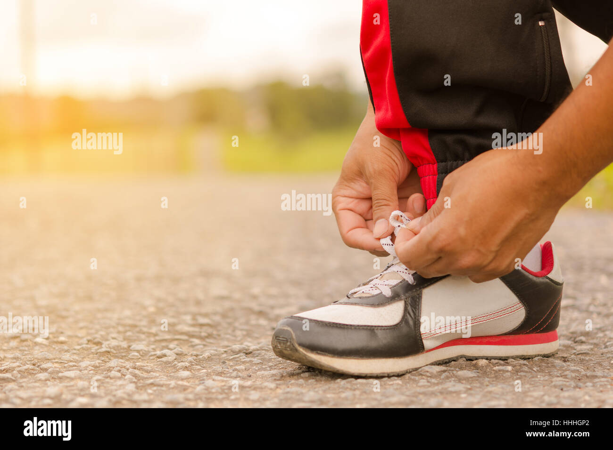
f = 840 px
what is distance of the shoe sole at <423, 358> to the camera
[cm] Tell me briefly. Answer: The range from the camera to the shoe sole at <423, 358> is 81.6 cm.
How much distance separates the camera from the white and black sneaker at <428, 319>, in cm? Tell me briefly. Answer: Measured from the camera, the white and black sneaker at <428, 319> is 81.5 cm away.
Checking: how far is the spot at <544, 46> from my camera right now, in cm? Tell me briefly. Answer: Seen from the camera, the spot at <544, 46> lies at a depth of 78.8 cm.
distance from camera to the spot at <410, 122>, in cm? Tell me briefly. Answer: Looking through the camera, the spot at <410, 122> is about 81.9 cm away.
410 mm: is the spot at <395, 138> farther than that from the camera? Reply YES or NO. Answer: YES
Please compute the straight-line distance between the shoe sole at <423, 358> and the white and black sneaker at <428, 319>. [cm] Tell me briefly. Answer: Straight-line distance, the shoe sole at <423, 358> to the white and black sneaker at <428, 319>: 3.9 cm.
